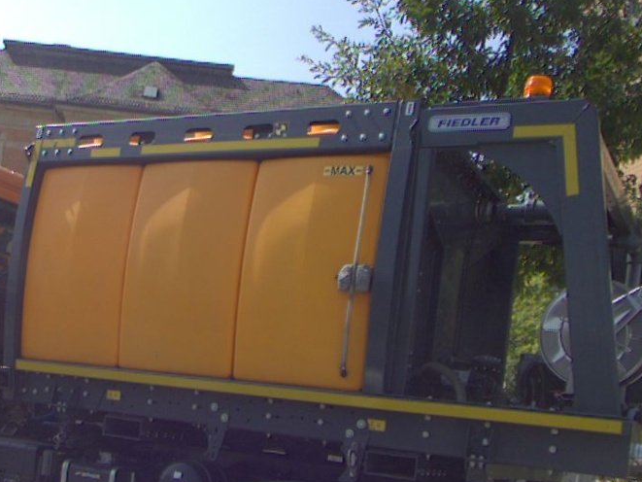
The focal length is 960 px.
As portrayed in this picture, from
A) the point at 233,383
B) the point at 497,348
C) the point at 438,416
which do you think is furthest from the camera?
the point at 497,348

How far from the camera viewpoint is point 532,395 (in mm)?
6596

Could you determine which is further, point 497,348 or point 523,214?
point 497,348

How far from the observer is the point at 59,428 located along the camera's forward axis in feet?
23.8

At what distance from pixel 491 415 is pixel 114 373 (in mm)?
2090

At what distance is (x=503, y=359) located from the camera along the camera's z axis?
6.74m

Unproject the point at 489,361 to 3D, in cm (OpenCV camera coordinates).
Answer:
(111, 79, 680)

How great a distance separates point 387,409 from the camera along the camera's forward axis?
185 inches

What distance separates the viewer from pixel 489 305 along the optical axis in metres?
6.87

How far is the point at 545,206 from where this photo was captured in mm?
6400

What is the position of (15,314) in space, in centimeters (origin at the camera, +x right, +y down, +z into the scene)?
(-217, 47, 660)

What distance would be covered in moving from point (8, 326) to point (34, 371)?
1.26 meters

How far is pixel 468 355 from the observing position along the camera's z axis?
665cm

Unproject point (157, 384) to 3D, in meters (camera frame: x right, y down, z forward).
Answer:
(-0.89, 0.75, 5.20)

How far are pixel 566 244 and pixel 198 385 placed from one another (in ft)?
9.45

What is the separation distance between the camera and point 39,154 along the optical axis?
5904mm

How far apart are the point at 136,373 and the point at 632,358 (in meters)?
2.49

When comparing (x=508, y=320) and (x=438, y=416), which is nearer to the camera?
(x=438, y=416)

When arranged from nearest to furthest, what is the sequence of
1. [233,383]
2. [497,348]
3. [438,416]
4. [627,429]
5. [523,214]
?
[627,429], [438,416], [233,383], [523,214], [497,348]

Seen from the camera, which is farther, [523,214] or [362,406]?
[523,214]

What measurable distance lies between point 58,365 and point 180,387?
869 mm

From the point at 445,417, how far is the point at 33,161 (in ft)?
9.73

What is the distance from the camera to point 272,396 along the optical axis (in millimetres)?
4931
